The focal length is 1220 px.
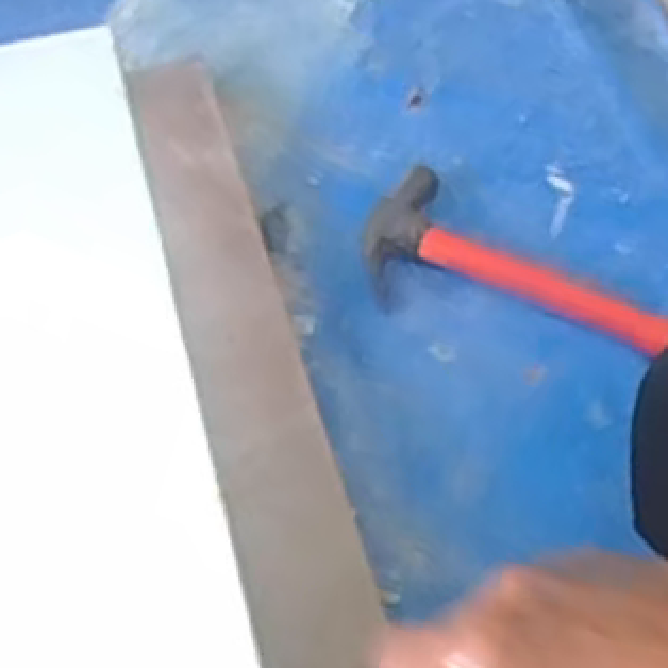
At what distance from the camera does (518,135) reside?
3.376 ft

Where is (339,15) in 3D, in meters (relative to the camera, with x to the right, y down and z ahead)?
(0.006, -0.289, 1.120)

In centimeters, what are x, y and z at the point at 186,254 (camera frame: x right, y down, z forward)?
(-11.0, -5.9, 92.4)

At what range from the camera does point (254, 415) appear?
85.9 centimetres

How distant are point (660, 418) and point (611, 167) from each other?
458 millimetres

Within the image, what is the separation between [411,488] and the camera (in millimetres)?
838

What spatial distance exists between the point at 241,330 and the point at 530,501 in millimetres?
244

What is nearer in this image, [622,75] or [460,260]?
[460,260]

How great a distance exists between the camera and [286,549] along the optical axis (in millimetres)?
793

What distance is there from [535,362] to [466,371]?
0.166ft

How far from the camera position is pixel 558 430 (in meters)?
0.849

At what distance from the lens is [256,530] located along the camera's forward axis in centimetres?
79.6

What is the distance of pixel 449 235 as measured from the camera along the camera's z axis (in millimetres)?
938

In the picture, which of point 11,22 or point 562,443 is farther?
point 11,22

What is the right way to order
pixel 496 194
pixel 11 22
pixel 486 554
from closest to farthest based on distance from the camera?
pixel 486 554, pixel 496 194, pixel 11 22

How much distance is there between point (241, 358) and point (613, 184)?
0.339m

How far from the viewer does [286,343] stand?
896mm

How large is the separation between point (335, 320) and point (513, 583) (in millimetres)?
564

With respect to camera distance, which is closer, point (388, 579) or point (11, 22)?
point (388, 579)

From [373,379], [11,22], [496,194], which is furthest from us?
[11,22]

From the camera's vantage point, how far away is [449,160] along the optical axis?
3.321 ft

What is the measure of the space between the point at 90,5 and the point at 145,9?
0.222ft

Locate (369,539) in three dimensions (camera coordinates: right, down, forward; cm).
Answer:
(2.4, 14.0, 82.5)
